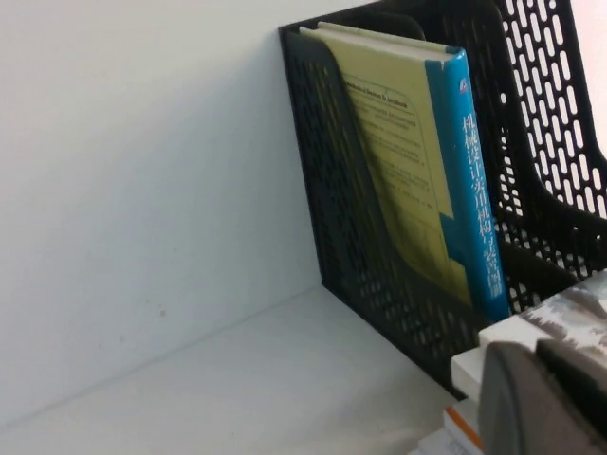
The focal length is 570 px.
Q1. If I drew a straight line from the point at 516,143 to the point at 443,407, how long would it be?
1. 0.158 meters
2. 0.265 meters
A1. 2

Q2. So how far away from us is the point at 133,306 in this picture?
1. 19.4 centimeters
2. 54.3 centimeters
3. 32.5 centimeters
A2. 2

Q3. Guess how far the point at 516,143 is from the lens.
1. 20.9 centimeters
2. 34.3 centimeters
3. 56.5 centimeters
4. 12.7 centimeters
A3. 3

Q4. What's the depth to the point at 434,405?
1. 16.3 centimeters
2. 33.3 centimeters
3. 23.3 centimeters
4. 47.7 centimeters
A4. 4

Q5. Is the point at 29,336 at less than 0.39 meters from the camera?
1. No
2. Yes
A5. 1

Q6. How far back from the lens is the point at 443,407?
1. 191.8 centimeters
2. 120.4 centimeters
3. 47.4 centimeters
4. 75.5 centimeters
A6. 3

